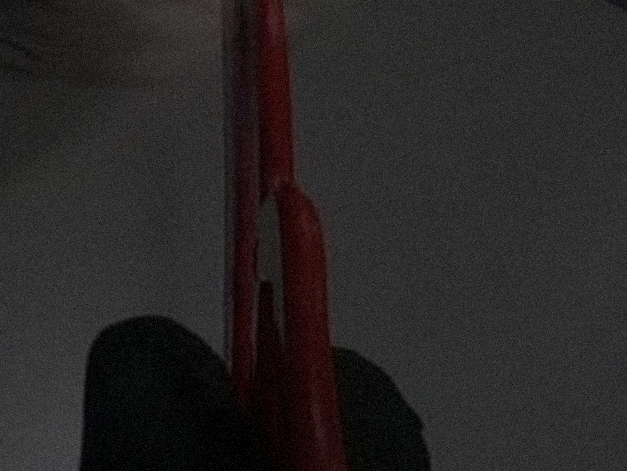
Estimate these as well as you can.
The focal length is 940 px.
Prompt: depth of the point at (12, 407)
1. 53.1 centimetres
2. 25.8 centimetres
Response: 2. 25.8 centimetres

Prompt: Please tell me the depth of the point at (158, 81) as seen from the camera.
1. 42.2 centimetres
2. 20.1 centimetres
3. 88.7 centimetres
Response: 1. 42.2 centimetres

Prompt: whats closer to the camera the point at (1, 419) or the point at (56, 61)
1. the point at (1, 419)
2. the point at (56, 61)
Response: 1. the point at (1, 419)

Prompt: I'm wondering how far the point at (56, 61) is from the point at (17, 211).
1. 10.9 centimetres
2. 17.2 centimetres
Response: 1. 10.9 centimetres

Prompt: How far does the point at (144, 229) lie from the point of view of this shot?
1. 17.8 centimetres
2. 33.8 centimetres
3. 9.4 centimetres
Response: 2. 33.8 centimetres

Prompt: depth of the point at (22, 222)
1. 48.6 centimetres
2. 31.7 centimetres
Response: 2. 31.7 centimetres

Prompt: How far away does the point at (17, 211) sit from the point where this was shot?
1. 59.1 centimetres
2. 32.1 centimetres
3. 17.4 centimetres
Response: 2. 32.1 centimetres

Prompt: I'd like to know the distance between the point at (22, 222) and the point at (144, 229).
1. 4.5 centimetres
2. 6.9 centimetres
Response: 1. 4.5 centimetres

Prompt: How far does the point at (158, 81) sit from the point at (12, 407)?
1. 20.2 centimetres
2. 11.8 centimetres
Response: 1. 20.2 centimetres

